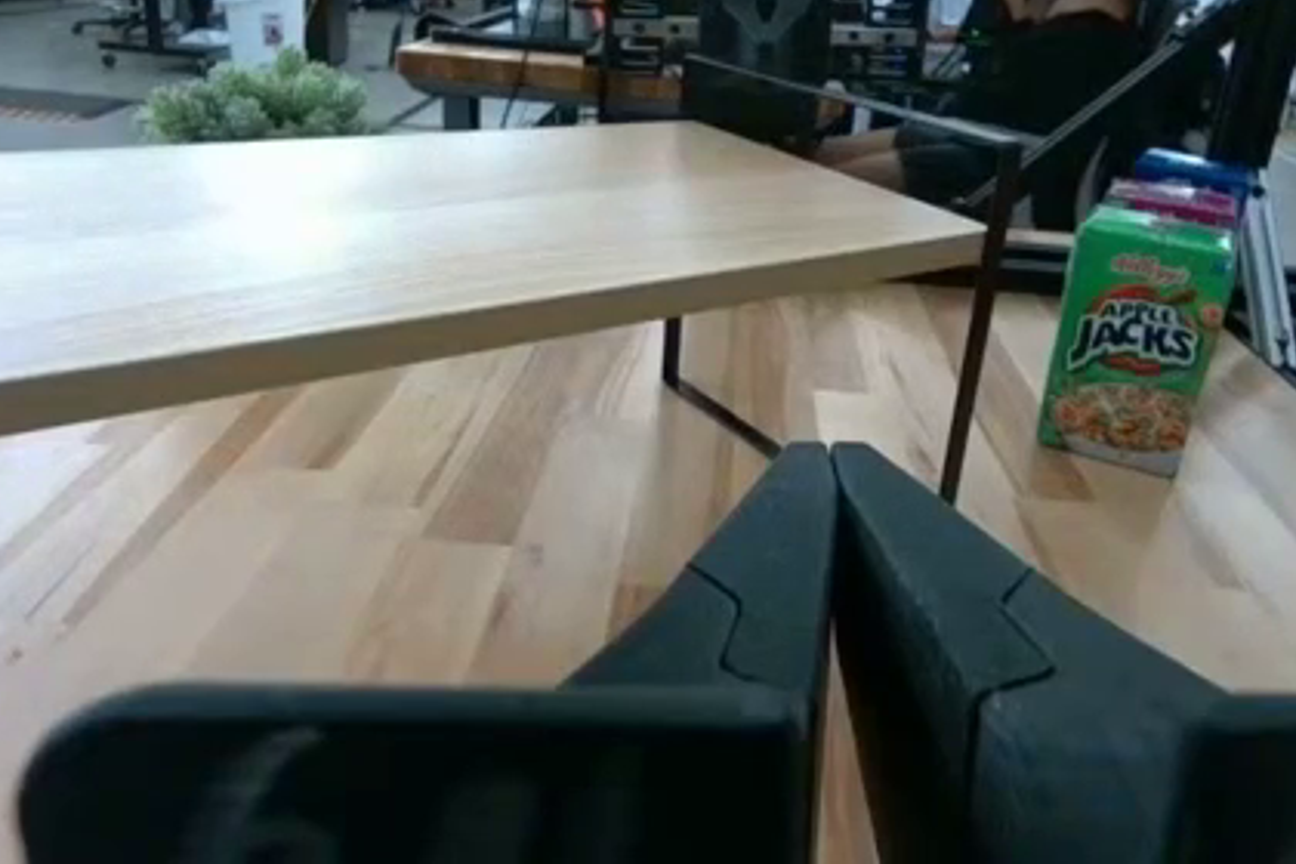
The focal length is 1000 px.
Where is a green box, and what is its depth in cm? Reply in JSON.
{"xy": [1134, 334], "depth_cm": 49.8}
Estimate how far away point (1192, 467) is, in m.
0.530
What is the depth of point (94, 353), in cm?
21.4
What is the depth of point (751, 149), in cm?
46.4
